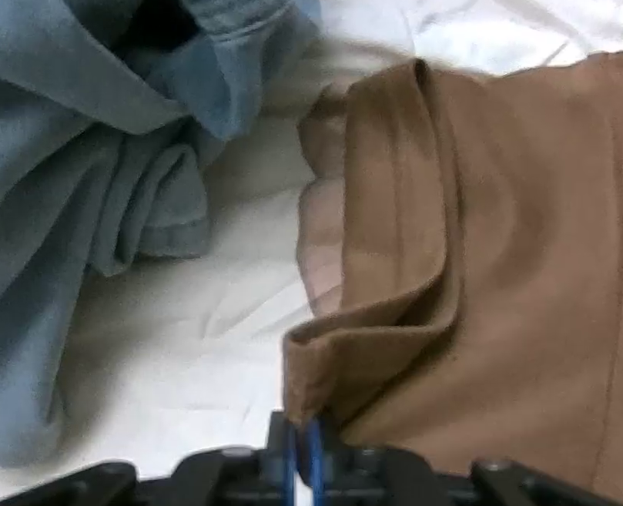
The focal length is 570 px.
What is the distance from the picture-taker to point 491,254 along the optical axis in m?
0.220

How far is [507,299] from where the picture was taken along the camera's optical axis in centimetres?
21.1

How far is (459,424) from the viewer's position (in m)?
0.196

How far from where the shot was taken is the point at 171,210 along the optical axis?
23.3 centimetres

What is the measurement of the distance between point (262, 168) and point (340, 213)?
44 millimetres

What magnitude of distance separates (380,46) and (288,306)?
5.69 inches

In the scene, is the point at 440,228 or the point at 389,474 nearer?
the point at 389,474

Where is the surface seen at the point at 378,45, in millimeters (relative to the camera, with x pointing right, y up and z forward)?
(35, 110, 288)

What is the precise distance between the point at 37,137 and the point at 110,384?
0.403 feet

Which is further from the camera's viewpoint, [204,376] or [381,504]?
[204,376]

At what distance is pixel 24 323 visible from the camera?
0.209m

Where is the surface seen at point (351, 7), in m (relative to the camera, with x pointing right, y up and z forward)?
(0.023, 0.137, 0.298)

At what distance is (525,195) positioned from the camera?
0.762 ft

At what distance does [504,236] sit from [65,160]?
17.1 cm

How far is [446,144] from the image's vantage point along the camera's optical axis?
0.781ft

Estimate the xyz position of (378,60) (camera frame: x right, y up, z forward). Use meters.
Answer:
(0.035, 0.100, 0.284)

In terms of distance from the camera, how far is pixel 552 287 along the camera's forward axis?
0.212 m

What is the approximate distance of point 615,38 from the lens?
290 mm

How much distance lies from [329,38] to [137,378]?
19.6 cm

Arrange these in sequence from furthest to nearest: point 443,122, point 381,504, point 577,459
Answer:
1. point 443,122
2. point 577,459
3. point 381,504

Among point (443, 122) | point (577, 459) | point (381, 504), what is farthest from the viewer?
point (443, 122)

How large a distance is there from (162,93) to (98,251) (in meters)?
0.071
